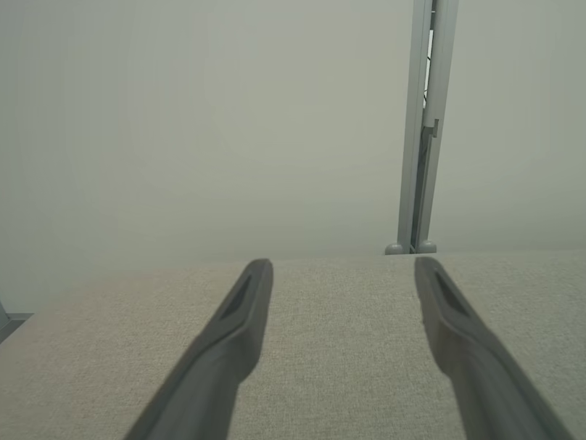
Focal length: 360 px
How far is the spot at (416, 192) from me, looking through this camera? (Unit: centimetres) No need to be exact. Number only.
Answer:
73
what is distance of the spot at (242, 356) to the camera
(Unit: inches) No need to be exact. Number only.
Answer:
3
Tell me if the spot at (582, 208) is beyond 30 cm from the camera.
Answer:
yes
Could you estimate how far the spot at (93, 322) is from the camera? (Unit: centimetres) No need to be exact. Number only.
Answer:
40
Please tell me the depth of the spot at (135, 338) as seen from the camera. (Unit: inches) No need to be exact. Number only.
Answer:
14
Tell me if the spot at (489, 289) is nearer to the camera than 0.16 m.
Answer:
no
